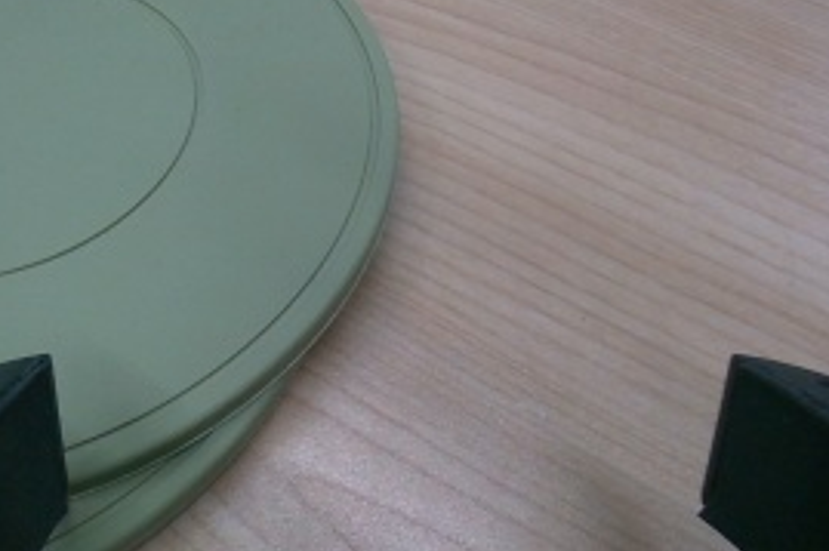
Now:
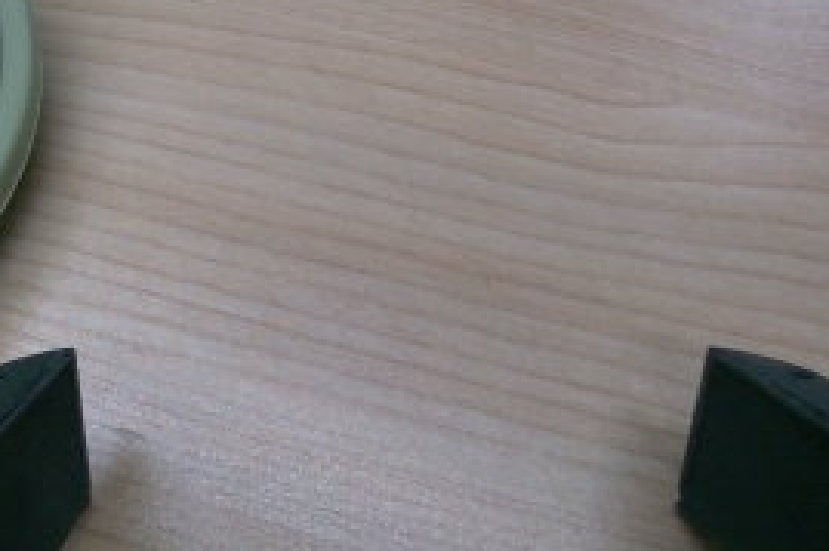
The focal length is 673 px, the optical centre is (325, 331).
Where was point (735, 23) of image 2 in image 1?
out of view
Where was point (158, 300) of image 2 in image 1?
[561, 301]
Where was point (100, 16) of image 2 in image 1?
[502, 35]
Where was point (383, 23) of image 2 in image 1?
[765, 97]
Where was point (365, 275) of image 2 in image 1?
[748, 325]
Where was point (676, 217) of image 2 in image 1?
out of view
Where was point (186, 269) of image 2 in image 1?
[585, 280]
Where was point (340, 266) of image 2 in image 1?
[726, 311]
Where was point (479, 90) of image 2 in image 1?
out of view
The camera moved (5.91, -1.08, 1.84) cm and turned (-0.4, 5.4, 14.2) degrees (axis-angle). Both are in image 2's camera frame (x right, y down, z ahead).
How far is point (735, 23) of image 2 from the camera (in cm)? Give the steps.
Same point in image 1: out of view, so can't triangulate
Depth ≈ 14.3 cm
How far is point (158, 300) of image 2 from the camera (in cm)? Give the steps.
Same point in image 1: (561, 301)
Lens distortion: small
Without the rotation = (561, 301) rotated by (0.4, -5.4, -14.2) degrees = (478, 249)
Disparity in x = 478 − 158 = 320 px
Pixels from centre = 478 − 325 = 153 px
Depth = (focal length × move right − pixels from centre × move ahead) ÷ disparity = (673 × 5.91 − 153 × 1.84) ÷ 320 = (3977.43 − 281.52) ÷ 320 = 3695.91 ÷ 320 = 11.5 cm
